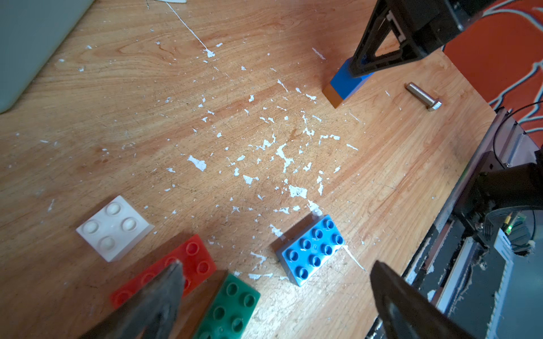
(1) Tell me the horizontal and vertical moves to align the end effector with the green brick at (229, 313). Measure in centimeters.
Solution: left 3.5 cm and down 7.4 cm
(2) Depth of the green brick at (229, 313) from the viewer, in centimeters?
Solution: 14.6 cm
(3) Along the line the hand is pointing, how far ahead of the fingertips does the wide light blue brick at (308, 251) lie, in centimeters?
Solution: 6.3 cm
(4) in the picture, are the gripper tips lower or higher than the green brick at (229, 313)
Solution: higher
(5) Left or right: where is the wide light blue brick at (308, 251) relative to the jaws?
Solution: right
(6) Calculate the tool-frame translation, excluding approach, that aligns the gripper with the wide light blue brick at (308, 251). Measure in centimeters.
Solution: right 3.2 cm and down 6.1 cm
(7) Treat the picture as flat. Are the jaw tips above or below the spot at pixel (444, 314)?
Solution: above
